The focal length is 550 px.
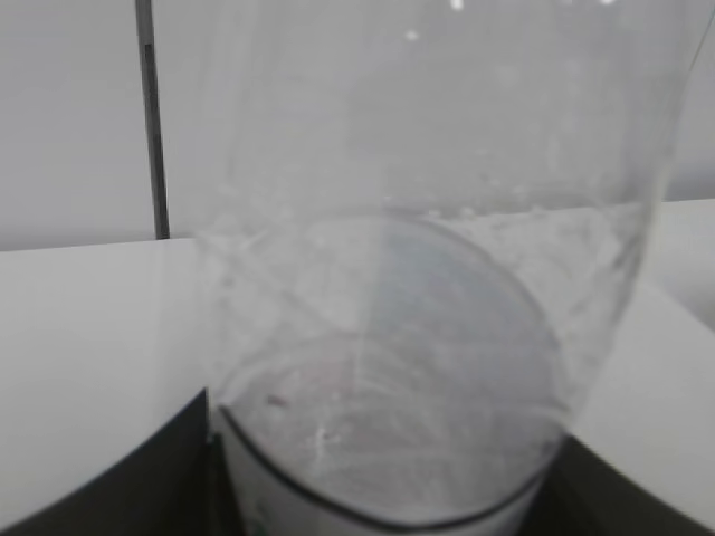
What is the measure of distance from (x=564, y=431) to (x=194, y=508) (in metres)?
0.21

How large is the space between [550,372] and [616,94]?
252 mm

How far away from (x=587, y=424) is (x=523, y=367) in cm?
3.7

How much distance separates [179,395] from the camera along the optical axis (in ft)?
0.80

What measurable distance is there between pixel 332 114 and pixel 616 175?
0.861 ft

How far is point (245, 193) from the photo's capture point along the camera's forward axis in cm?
35.5

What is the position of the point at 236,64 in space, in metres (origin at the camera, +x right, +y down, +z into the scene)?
(-0.069, -0.105, 0.312)

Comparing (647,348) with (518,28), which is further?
(518,28)

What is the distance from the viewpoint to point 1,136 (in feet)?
0.98

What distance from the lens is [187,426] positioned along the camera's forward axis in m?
0.09

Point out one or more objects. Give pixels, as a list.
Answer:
- bottle (413, 279)

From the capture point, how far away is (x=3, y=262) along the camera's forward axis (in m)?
0.31

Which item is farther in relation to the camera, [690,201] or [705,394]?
[690,201]

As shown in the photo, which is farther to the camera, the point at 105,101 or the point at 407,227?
the point at 407,227

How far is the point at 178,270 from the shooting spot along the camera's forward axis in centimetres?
32.2

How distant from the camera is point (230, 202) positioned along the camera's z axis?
1.165ft

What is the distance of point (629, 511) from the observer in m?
0.07

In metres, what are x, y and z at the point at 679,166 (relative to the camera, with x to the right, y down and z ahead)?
(0.286, -0.073, 0.492)
